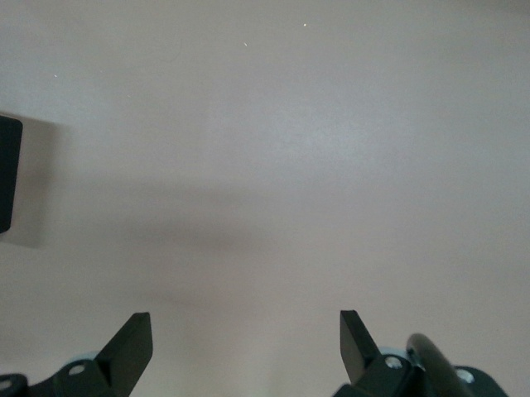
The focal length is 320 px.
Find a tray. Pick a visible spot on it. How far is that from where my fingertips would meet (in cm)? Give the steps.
Where the fingertips would meet: at (246, 316), depth ≈ 16.4 cm
Tray: at (7, 174), depth ≈ 60.5 cm
Forward = object depth - fingertip depth = 60.5 - 16.4 = 44.1 cm
Right of the fingertips ≈ -48.5 cm
Down from the fingertips ≈ -10.9 cm
Total distance = √(forward² + right² + down²) = √(44.1² + (-48.5)² + (-10.9)²) = 66.5 cm
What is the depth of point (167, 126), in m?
0.62
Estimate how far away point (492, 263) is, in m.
0.65
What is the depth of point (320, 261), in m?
0.65
